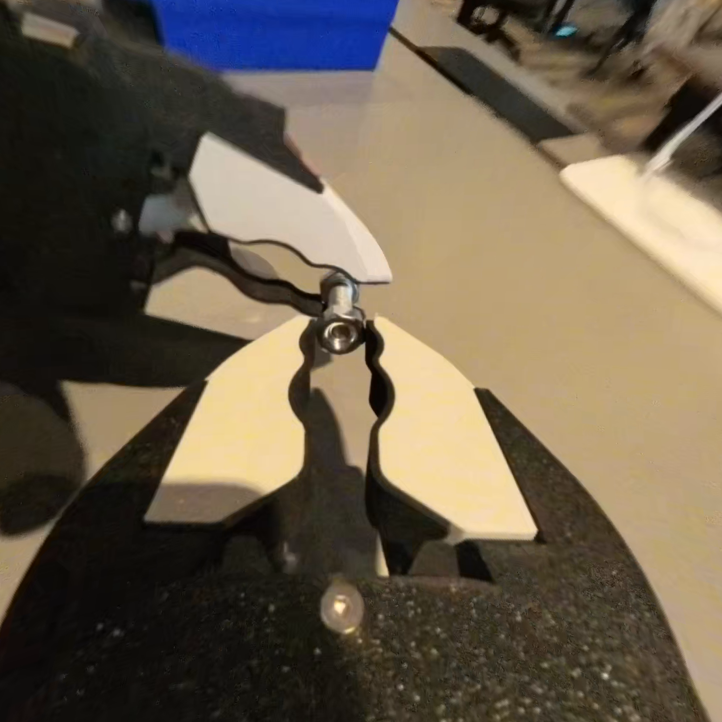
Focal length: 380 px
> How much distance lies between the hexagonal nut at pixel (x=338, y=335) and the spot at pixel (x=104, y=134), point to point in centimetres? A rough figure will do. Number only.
9
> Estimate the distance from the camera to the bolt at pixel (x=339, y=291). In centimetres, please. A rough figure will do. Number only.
15
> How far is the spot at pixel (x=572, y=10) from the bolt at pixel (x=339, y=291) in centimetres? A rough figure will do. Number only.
597
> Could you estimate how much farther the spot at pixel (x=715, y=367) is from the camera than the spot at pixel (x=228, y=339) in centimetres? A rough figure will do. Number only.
14
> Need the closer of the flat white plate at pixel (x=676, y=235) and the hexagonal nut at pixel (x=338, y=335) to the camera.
hexagonal nut
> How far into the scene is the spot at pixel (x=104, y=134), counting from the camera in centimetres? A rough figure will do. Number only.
9
